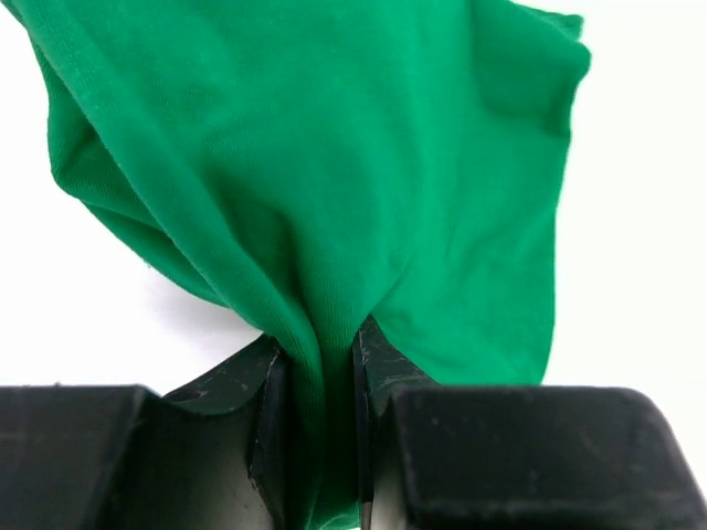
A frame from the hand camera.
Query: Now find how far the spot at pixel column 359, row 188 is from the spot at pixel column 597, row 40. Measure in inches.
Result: 7.3 inches.
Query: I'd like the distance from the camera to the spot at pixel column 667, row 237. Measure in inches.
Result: 9.8 inches.
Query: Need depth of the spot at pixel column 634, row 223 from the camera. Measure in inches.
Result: 9.7 inches.
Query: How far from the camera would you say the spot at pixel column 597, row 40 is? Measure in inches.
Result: 9.1 inches.
